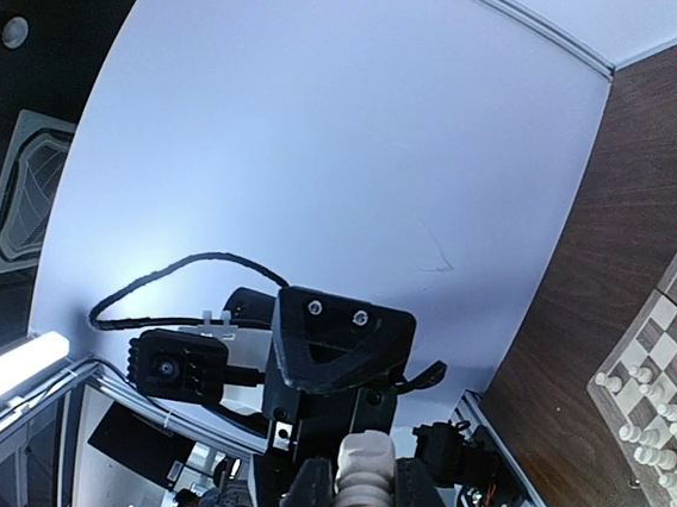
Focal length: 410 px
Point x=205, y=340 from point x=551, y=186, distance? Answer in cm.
69.5 cm or so.
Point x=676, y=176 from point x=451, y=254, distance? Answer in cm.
40.1 cm or so.
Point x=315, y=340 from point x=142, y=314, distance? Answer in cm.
64.4 cm or so.
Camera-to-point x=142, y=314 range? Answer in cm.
The depth is 70.1 cm.
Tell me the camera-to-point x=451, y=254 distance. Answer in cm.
The camera is 69.5 cm from point x=451, y=254.
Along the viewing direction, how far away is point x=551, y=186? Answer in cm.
68.3 cm.
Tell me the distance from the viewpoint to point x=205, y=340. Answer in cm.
Point x=205, y=340 sits about 20.1 cm away.
